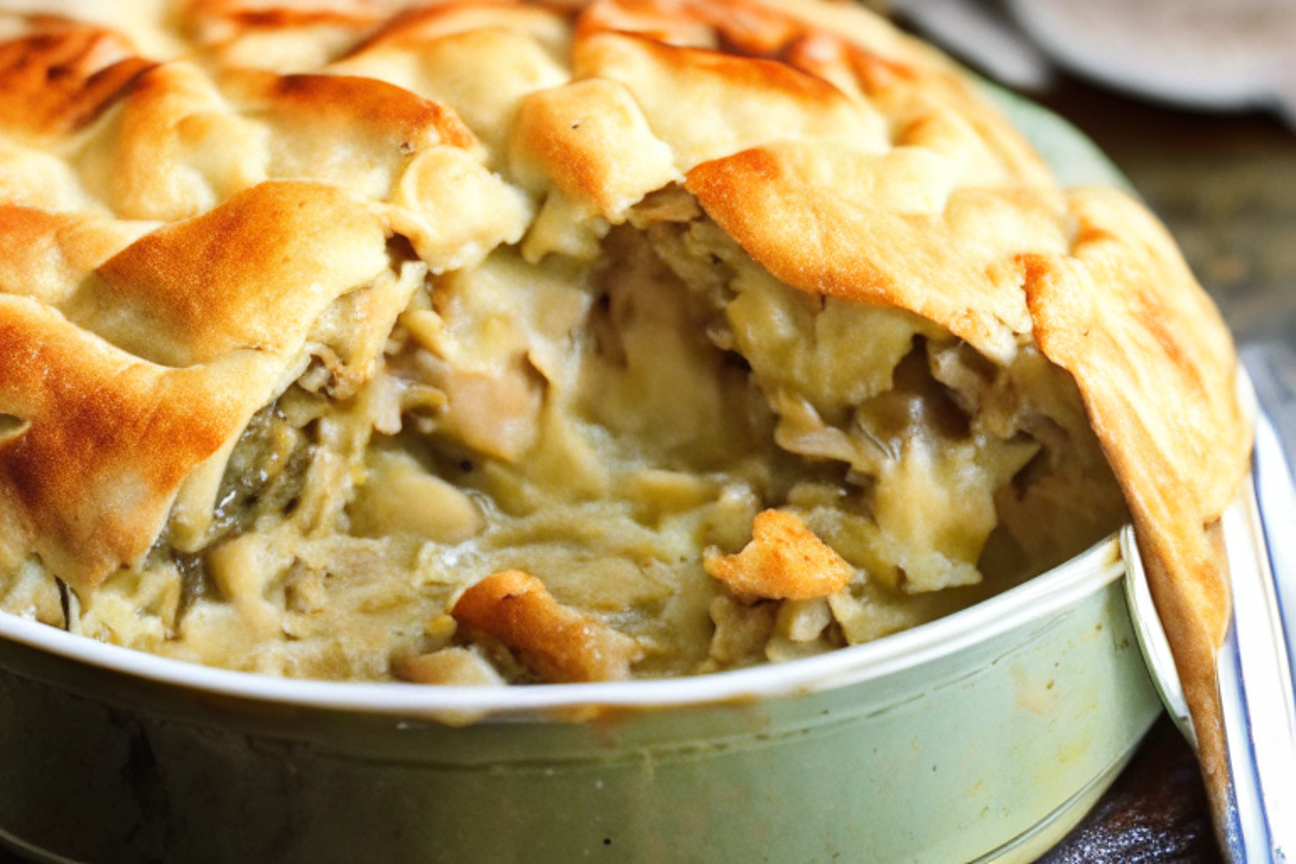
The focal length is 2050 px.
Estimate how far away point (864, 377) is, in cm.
37.2
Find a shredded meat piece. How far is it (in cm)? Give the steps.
Pixel: (545, 630)
Opposite edges: (464, 593), (628, 670)
Size in the image = √((628 - 464)² + (670 - 593)²) = 181 px
Actual size ≈ 3.2 cm
Depth = focal length · actual size / size in the image = 2050 · 3.2 / 181 = 36.2 cm
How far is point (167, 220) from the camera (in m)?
0.37
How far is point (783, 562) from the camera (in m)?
0.36
